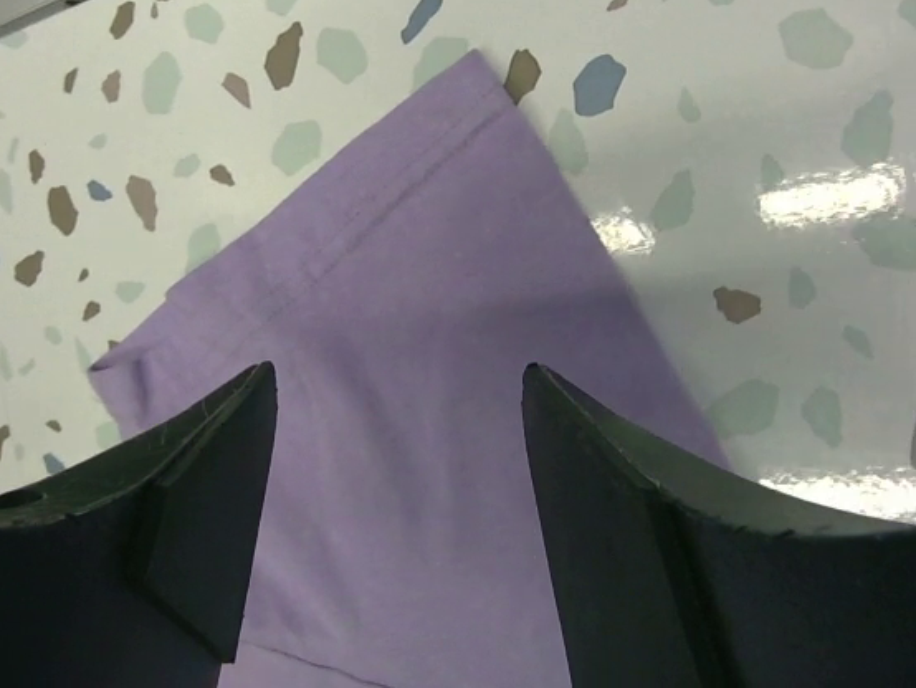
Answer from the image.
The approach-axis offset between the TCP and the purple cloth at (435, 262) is 4.9 cm.
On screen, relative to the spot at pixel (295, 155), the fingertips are lower.
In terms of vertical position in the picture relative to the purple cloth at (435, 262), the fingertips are further down.
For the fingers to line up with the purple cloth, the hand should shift 1.1 cm right.
